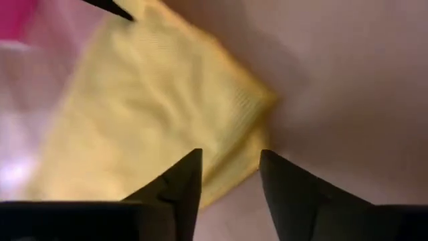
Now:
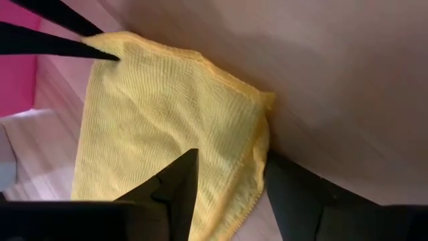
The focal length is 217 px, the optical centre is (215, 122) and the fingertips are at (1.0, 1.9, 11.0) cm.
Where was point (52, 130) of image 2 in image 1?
[37, 71]
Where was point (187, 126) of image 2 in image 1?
[185, 103]
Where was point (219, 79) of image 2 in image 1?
[229, 69]
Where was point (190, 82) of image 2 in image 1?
[199, 63]
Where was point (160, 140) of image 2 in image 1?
[154, 109]
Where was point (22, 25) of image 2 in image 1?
out of view
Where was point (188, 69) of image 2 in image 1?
[201, 51]
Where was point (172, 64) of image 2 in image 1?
[186, 41]
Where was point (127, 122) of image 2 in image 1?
[124, 84]
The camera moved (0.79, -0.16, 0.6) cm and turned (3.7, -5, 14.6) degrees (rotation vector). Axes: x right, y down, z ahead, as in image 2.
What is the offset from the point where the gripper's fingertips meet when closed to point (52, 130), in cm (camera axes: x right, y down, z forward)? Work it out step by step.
In image 1: (37, 71)
Lens distortion: small
With the camera's turn undone = (37, 71) rotated by (-3.7, 5, -14.6) degrees = (63, 129)
Parallax in x = 63 − 52 = 11 px
Pixels from centre = 63 − 215 = -152 px
Depth = (focal length × move right − pixels from centre × move ahead) / parallax = (217 × 0.79 − (-152) × 0.6) / 11 = (171.43 − (-91.2)) / 11 = 262.63 / 11 = 23.9 cm
Right of the camera ≈ -18.2 cm
Down from the camera ≈ 0.9 cm
Offset = (right, down, depth) − fingertips = (-18.2, 0.9, 23.9) − (1.0, 1.9, 11.0) = (-19.2, -1.0, 12.9) cm
If I closed now, would that point be between the fingertips? no
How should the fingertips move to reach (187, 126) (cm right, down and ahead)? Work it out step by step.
In image 1: (185, 103)
Lens distortion: small
With the camera's turn undone = (185, 103) rotated by (-3.7, 5, -14.6) degrees = (202, 123)
Parallax in x = 202 − 187 = 15 px
Pixels from centre = 202 − 215 = -13 px
Depth = (focal length × move right − pixels from centre × move ahead) / parallax = (217 × 0.79 − (-13) × 0.6) / 15 = (171.43 − (-7.8)) / 15 = 179.23 / 15 = 11.9 cm
Right of the camera = (x − centre x) × depth / focal length = (187 − 215) × 11.9 / 217 = -1.5 cm
Down from the camera = (y − centre y) × depth / focal length = (126 − 122) × 11.9 / 217 = 0.2 cm
Offset = (right, down, depth) − fingertips = (-1.5, 0.2, 11.9) − (1.0, 1.9, 11.0) = (-2.5, -1.7, 0.9) cm
If I closed now, would that point be between the fingertips? maybe
